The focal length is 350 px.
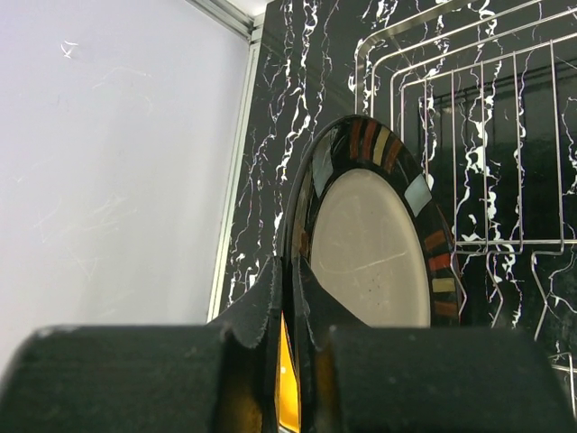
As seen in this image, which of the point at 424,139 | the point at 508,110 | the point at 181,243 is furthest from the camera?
the point at 181,243

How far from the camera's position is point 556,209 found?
334 mm

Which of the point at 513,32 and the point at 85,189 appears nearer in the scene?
the point at 513,32

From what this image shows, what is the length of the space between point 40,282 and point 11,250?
6.0cm

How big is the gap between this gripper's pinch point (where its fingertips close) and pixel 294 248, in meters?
0.008

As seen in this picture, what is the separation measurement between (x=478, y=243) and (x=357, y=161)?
0.731ft

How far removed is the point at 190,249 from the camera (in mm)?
689

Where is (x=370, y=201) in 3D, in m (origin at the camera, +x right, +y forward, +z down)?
(0.053, 0.240, -0.013)

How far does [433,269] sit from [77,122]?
52.5 centimetres

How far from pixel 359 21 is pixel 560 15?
251 millimetres

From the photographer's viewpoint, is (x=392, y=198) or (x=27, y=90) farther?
(x=27, y=90)

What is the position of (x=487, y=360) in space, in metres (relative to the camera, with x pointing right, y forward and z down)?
(0.018, 0.032, 0.013)

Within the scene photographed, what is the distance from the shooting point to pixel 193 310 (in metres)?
0.71

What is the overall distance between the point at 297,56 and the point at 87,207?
0.41 m

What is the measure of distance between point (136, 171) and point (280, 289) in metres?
0.55

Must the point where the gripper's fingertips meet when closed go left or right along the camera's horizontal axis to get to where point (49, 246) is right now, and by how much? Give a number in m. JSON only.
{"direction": "left", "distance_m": 0.351}

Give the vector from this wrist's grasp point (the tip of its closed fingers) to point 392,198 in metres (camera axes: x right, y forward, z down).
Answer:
(0.075, 0.109, -0.035)

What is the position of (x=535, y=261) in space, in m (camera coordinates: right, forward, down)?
(0.237, 0.340, 0.040)

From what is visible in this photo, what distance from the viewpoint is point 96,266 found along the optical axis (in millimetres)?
558

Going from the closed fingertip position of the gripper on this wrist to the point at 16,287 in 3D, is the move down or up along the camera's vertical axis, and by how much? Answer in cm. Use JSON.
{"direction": "down", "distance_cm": 7.3}

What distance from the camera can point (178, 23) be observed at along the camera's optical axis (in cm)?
62.0

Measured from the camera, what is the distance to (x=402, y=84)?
45.6cm

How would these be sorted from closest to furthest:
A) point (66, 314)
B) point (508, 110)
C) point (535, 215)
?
point (535, 215)
point (508, 110)
point (66, 314)

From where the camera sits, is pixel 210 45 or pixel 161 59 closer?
pixel 161 59

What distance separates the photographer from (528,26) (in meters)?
0.37

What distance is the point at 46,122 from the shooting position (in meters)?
0.49

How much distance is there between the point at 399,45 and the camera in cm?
46.7
